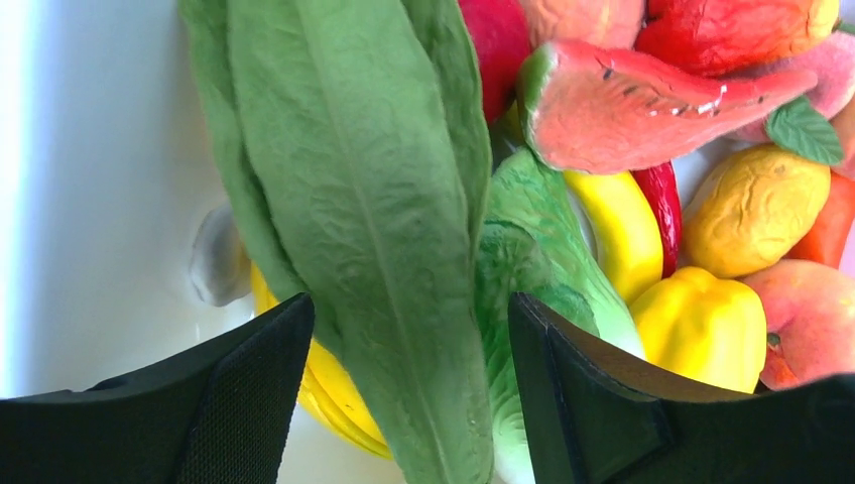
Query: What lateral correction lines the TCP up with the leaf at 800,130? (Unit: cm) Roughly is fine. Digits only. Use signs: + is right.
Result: 20
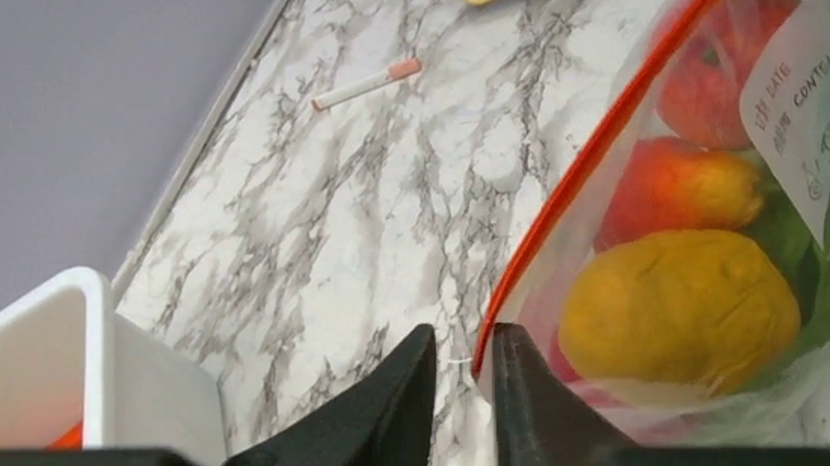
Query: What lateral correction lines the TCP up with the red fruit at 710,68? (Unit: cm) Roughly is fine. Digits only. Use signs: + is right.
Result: 8
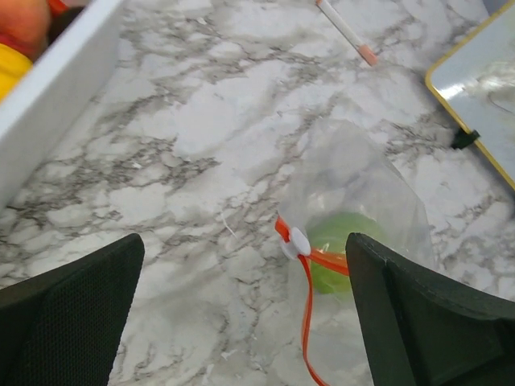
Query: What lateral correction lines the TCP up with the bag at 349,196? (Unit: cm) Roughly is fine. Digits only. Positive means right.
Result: 12
